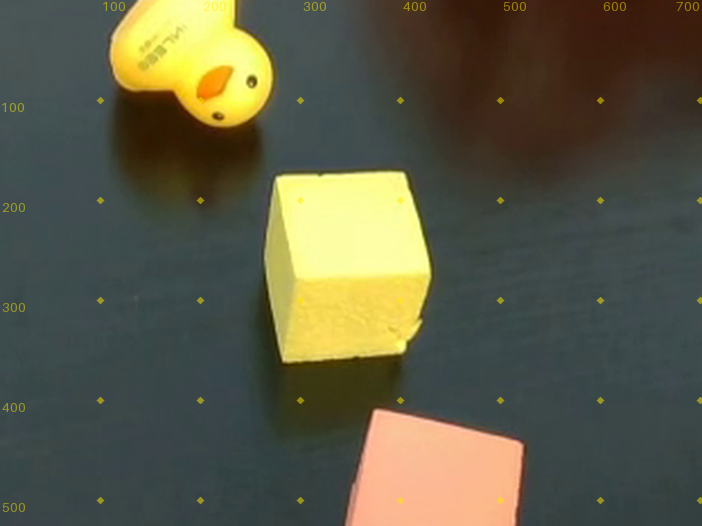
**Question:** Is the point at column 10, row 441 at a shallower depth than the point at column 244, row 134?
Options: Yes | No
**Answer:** Yes

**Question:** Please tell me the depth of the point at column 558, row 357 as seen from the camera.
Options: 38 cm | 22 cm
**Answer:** 38 cm

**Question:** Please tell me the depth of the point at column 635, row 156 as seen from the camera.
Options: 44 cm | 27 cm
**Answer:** 44 cm

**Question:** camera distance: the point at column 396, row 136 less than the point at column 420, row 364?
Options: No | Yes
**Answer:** No

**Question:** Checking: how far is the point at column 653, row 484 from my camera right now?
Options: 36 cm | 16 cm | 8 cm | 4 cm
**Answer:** 36 cm

